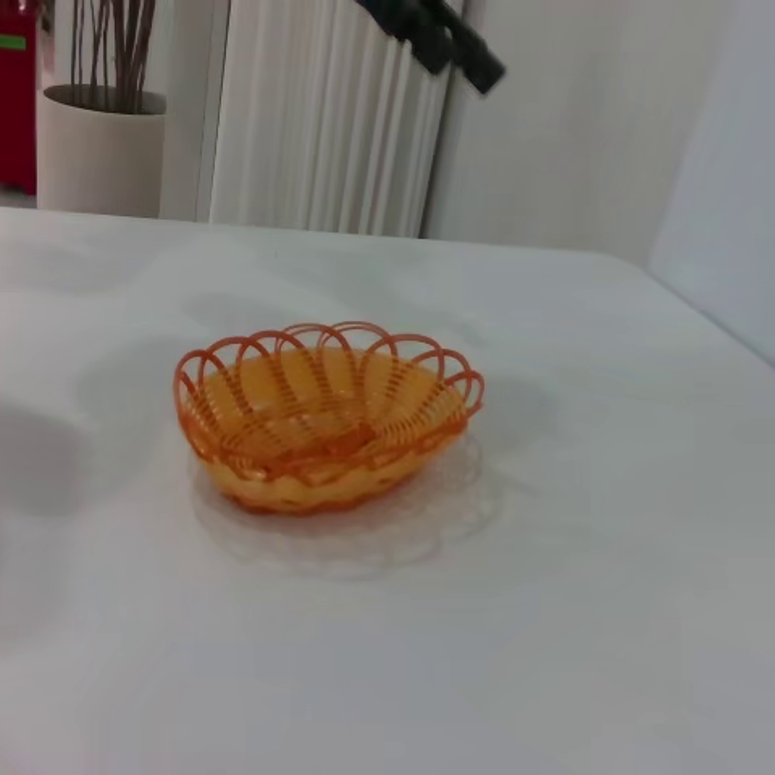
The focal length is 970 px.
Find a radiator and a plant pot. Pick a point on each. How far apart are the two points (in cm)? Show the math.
Radiator: at (322, 113), depth ≈ 161.2 cm
Plant pot: at (94, 146), depth ≈ 213.8 cm
Offset in the image plane ≈ 48.5 cm
Depth offset = 213.8 − 161.2 = 52.6 cm
Straight-line distance = √(offset in the image plane² + depth offset²) = √(48.5² + 52.6²) = 71.5 cm
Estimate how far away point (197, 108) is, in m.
2.095
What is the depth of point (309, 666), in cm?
37.4
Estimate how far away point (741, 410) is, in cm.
63.7
